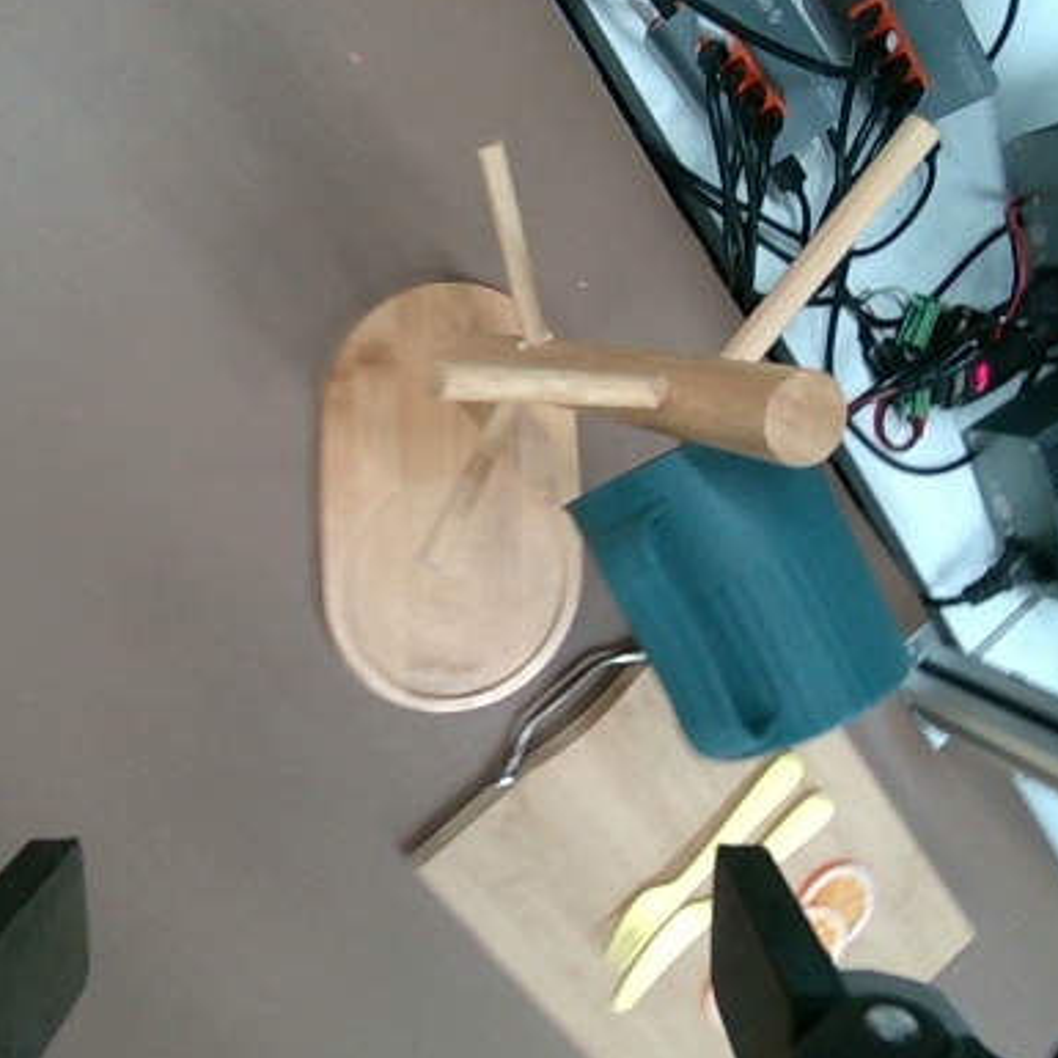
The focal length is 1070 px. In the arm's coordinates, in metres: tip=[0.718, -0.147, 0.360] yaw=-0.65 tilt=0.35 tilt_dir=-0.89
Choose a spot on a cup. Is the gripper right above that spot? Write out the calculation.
Cup: pixel (762, 603)
Where the gripper would land: (185, 518)
Gap right in the picture: about 0.141 m
Gap up in the picture: about 0.007 m (measured in the arm's xy plane; from this camera angle, the point appears below the landing spot)
Picture right, in the arm's axes = (cos(yaw), sin(yaw)) = (cos(-0.65), sin(-0.65)) = (0.796, -0.605)
Picture up, in the arm's axes = (-sin(yaw), cos(yaw)) = (0.605, 0.796)
Move = gap right * picture right + gap up * picture up = 0.141 * (0.796, -0.605) + 0.007 * (0.605, 0.796) = (0.116, -0.080) m
Goal = tip + move = (0.718, -0.147) + (0.116, -0.080) = (0.834, -0.227) m
Distance to move = sqrt(0.116^2 + (-0.080)^2) = 0.141 m
Lined up (within 0.02 m)? 0.141 >= 0.02, so no
